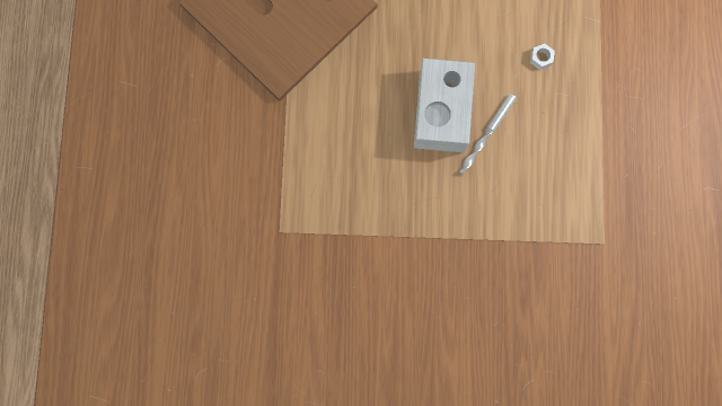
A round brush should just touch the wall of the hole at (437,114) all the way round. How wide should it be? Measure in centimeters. 2
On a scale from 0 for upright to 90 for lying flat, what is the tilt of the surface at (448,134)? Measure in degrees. 89
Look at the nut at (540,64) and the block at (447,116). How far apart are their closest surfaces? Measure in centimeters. 6
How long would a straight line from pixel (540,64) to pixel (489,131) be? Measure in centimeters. 8
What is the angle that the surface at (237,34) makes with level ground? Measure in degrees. 0
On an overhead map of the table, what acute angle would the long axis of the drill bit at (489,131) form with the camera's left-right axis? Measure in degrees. 56
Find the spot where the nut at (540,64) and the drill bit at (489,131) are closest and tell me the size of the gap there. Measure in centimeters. 4
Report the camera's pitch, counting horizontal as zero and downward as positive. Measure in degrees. 80
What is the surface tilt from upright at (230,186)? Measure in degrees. 90
